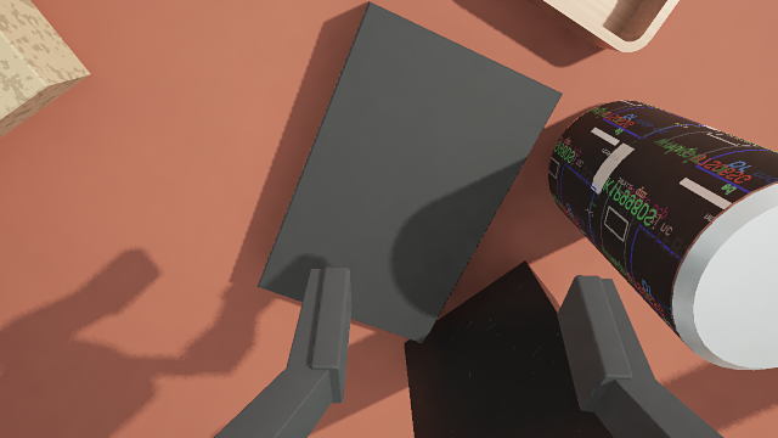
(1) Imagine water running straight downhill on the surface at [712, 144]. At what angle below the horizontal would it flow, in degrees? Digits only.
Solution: 90
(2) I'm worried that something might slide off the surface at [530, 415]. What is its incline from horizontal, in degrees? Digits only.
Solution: 90
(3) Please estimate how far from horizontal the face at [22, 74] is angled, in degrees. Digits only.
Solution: 0
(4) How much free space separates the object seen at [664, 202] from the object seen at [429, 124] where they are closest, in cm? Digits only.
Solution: 1.8
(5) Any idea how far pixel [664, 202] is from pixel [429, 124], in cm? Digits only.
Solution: 9.9
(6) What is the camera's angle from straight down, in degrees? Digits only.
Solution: 23
